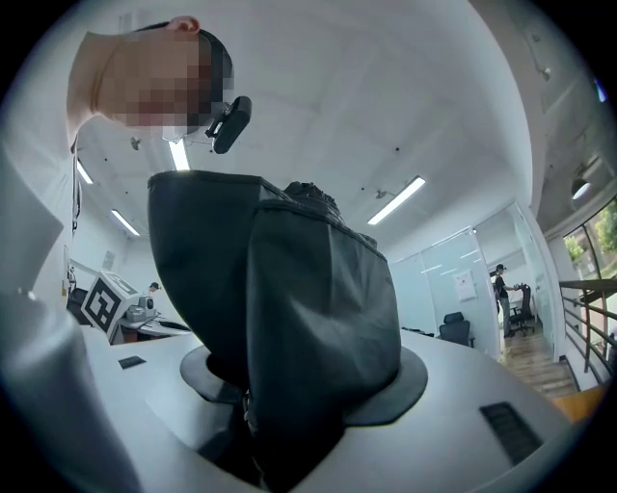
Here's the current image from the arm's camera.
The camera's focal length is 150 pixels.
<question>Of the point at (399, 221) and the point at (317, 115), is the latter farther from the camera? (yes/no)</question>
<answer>no</answer>
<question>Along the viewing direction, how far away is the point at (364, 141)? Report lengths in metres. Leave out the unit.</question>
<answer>2.1</answer>
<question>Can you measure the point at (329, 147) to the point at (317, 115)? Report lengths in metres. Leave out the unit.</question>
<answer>0.6</answer>
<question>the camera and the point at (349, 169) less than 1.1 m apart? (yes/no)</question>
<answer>no</answer>
